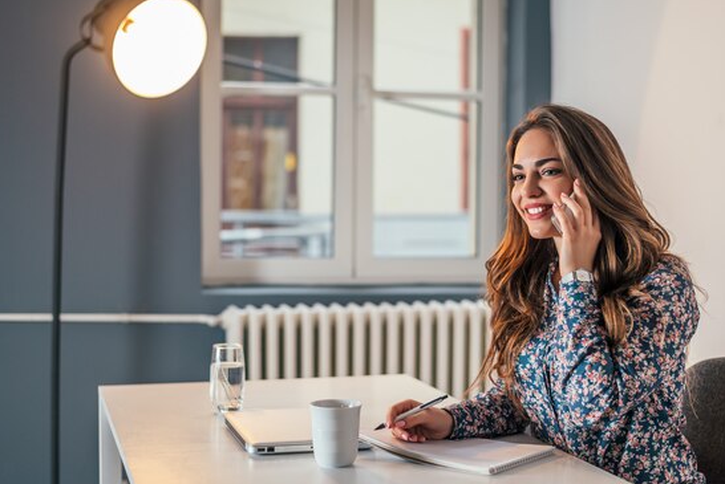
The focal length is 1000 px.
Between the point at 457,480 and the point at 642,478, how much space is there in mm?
393

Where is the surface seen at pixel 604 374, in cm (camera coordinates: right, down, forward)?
(38, 21, 159)

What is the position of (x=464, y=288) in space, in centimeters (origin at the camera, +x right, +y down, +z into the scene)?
(35, 16, 348)

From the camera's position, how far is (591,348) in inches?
63.5

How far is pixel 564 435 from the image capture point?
5.54 ft

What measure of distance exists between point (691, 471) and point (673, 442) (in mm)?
54

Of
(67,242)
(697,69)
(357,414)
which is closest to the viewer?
(357,414)

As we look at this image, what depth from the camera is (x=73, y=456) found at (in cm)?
317

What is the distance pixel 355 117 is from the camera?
3500 mm

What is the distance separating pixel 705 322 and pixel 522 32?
1.33 m

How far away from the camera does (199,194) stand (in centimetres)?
324

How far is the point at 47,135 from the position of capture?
313cm

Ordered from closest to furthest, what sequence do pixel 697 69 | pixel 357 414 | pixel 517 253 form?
pixel 357 414 < pixel 517 253 < pixel 697 69

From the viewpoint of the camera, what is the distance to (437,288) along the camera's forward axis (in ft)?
11.5

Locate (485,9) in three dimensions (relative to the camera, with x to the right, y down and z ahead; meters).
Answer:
(0.44, -0.83, 3.57)

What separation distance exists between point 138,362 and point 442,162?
1.32m

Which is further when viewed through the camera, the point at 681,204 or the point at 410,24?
the point at 410,24

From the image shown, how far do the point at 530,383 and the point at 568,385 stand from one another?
0.16 meters

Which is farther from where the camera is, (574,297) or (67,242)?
(67,242)

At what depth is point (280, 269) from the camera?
347cm

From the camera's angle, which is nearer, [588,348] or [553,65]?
[588,348]

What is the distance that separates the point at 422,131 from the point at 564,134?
1855 millimetres

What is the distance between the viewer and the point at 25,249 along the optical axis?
123 inches
